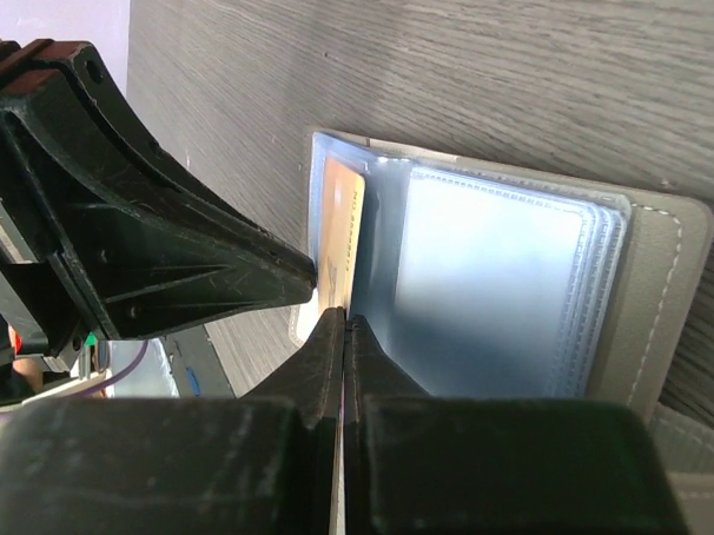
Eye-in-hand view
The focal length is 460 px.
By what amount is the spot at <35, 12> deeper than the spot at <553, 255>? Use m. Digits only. 0.471
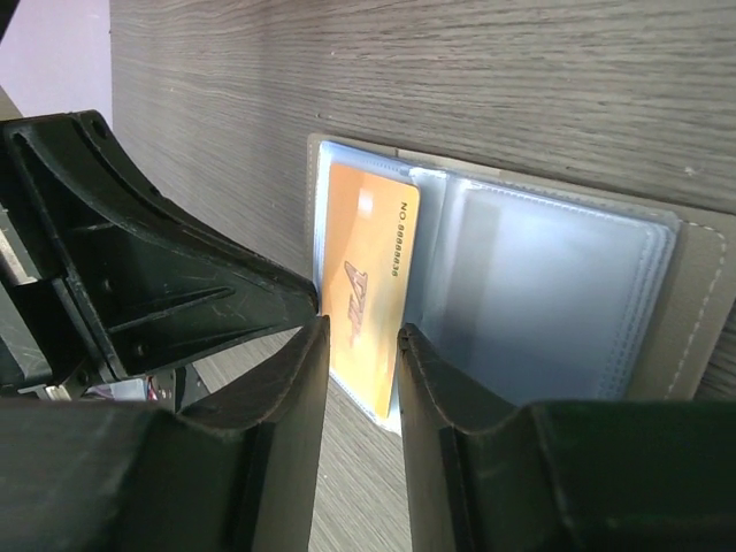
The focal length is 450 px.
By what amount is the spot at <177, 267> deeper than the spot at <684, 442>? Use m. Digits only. 0.141
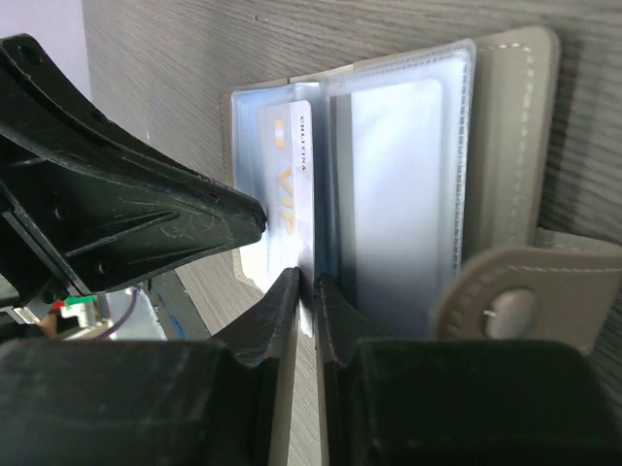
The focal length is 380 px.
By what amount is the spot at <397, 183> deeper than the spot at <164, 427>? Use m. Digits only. 0.074
